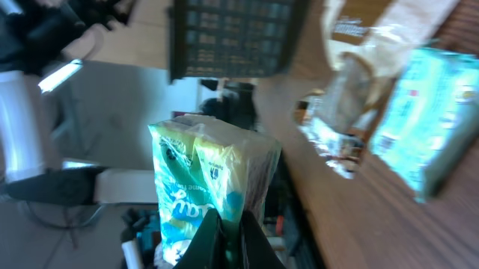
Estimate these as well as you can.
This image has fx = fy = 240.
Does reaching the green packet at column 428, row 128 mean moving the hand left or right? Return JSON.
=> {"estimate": "right"}
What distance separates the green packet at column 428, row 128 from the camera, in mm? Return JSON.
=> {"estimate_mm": 185}
